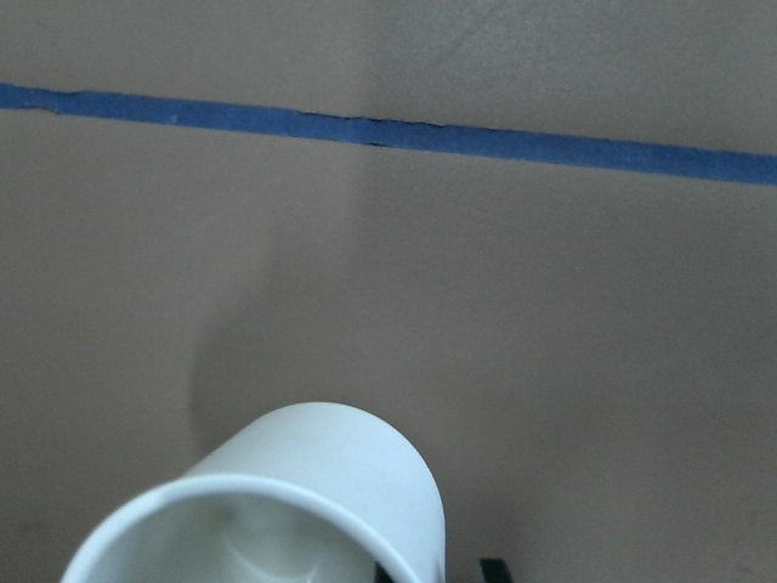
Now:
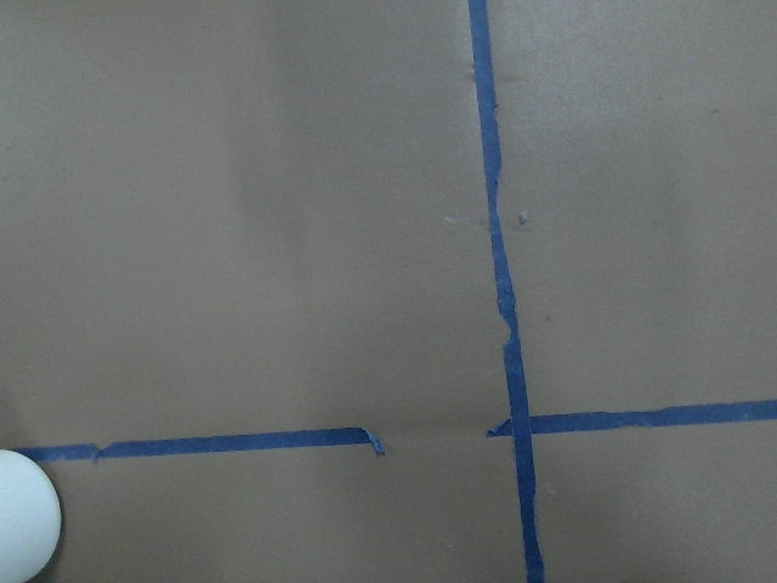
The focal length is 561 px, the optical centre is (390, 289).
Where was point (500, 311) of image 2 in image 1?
out of view
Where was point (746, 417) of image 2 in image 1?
[172, 119]
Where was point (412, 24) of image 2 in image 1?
out of view
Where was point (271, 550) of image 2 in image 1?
out of view
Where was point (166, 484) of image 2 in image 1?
out of view
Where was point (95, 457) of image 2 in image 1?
out of view
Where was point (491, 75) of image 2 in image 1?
out of view
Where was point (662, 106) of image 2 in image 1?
out of view
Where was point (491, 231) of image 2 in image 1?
out of view
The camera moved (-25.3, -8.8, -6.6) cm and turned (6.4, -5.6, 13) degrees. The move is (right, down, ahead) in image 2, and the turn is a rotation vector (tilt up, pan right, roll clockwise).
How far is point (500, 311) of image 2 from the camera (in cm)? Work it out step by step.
In image 1: out of view, so can't triangulate
Depth by eye ≈ 31.3 cm
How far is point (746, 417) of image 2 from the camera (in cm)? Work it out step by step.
In image 1: (172, 119)
Lens distortion: small
Without the rotation = (172, 119) rotated by (-6.4, 5.6, -13) degrees = (213, 233)
Parallax in x = 213 - 746 = -533 px
Pixels from centre = 213 - 390 = -177 px
Depth = (focal length · move right - pixels from centre · move ahead) / parallax = (561 · (-25.3) - (-177) · (-6.6)) / (-533) = (-14193.3 - 1168.2) / (-533) = -15361.5 / (-533) = 28.8 cm
